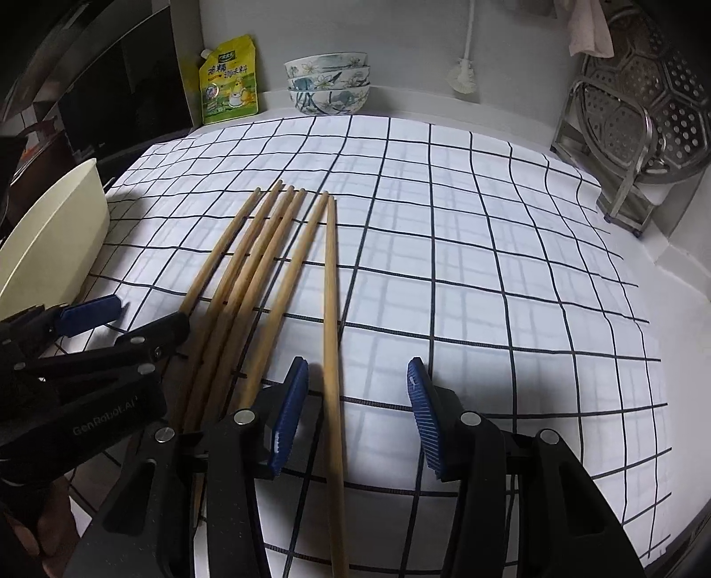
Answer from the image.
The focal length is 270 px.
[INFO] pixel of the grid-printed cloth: column 489, row 290
